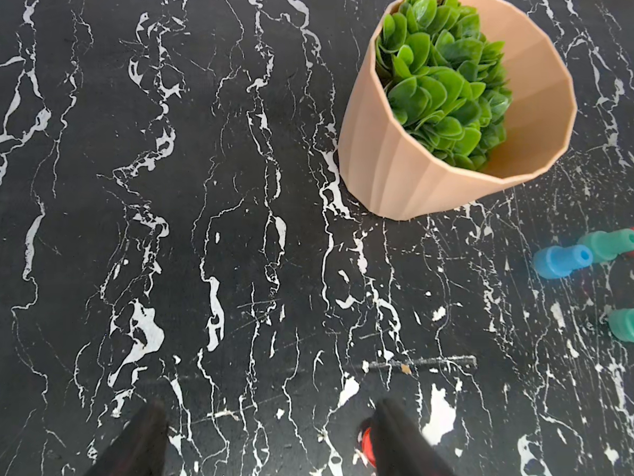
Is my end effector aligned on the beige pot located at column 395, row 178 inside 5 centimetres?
no
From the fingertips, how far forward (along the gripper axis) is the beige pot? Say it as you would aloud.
sixteen centimetres
